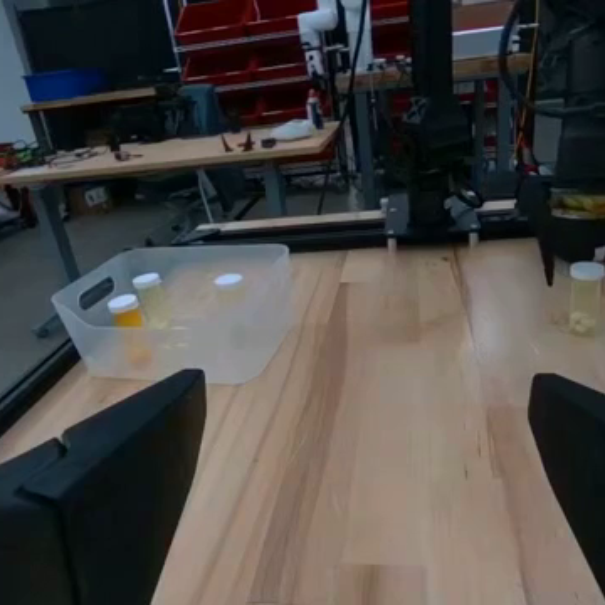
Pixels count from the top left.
Operator: What's the distance between the gripper's fingertips and the bottle at (585, 271)?
A: 40.7 cm
B: 59.9 cm
Robot: A
